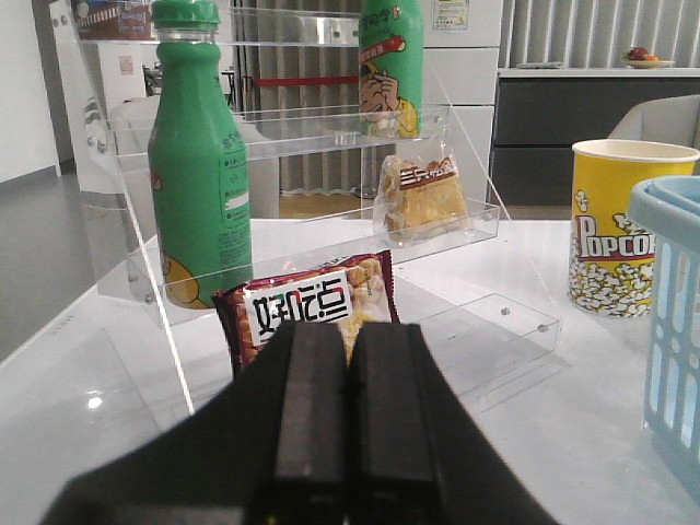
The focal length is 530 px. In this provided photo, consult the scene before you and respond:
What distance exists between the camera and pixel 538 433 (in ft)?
1.342

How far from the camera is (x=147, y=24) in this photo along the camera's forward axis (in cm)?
45.3

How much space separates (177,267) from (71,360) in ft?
0.715

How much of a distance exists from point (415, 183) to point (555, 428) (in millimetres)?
229

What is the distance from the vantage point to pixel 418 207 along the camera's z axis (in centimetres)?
49.4

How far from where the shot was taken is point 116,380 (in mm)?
479

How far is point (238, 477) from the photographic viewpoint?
0.214 ft

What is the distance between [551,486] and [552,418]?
0.249 feet

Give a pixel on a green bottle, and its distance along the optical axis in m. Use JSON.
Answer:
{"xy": [198, 164], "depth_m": 0.353}

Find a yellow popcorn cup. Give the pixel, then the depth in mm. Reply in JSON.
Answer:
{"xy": [618, 230], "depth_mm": 549}

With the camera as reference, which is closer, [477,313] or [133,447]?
[133,447]

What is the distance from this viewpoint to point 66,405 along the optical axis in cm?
44.5

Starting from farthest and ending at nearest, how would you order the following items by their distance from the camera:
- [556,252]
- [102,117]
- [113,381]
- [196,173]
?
1. [556,252]
2. [113,381]
3. [102,117]
4. [196,173]

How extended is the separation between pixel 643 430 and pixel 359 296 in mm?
240

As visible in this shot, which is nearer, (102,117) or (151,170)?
(151,170)

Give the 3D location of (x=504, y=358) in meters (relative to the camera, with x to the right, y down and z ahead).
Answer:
(0.146, 0.114, 0.511)

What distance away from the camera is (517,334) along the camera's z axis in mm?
552

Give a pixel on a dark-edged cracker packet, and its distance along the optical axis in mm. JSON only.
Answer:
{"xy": [312, 312], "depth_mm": 375}

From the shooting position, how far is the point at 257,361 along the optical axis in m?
0.098

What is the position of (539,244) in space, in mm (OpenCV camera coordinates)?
(285, 9, 813)

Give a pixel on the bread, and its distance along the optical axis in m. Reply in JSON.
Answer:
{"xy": [421, 201], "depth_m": 0.495}
